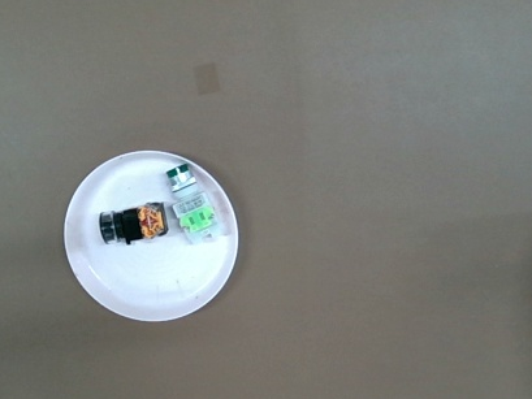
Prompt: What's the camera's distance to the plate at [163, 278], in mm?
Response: It's about 560 mm away.

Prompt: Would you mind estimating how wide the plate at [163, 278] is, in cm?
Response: Something like 18.5 cm.

